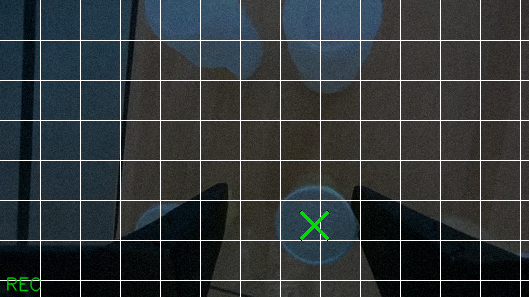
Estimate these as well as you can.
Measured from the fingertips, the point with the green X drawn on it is 2.2 centimeters away.
